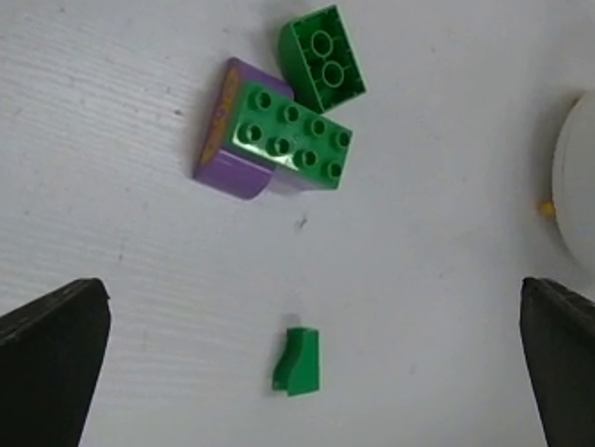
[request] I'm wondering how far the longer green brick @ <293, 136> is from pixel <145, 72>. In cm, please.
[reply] roughly 7.3 centimetres
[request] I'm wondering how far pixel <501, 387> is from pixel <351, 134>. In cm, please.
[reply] roughly 22.1 centimetres
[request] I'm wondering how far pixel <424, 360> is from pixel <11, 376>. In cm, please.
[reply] roughly 33.8 centimetres
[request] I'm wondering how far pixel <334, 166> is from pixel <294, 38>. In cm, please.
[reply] roughly 6.5 centimetres
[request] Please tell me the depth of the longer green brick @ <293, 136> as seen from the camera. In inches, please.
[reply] roughly 13.0 inches
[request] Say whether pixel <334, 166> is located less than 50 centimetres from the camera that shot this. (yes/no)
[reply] yes
